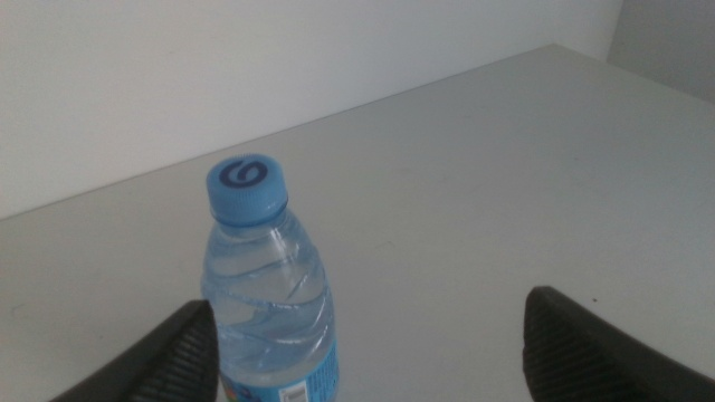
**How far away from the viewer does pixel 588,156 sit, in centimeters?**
52.0 centimeters

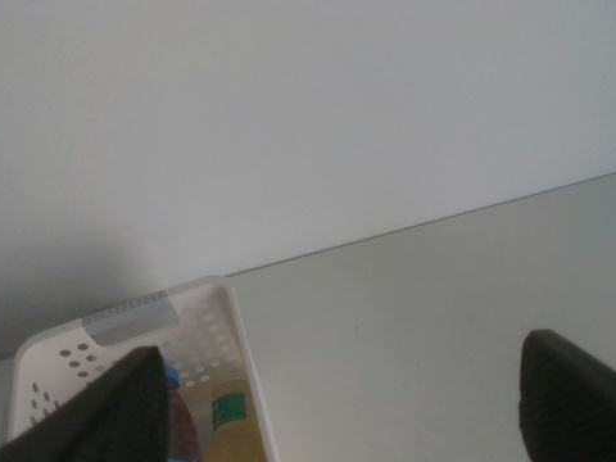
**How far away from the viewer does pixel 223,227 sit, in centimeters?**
63.8 centimeters

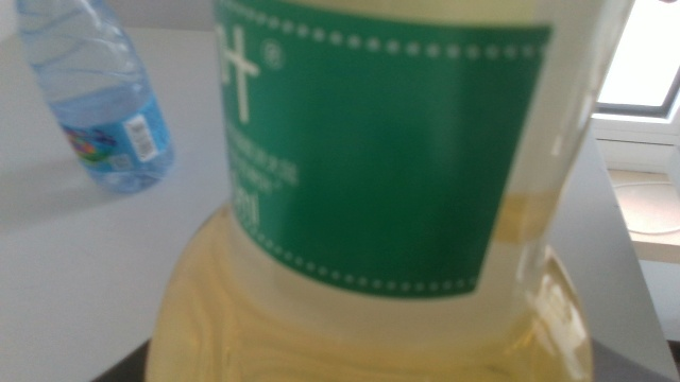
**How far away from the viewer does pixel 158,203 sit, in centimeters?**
34.7 centimeters

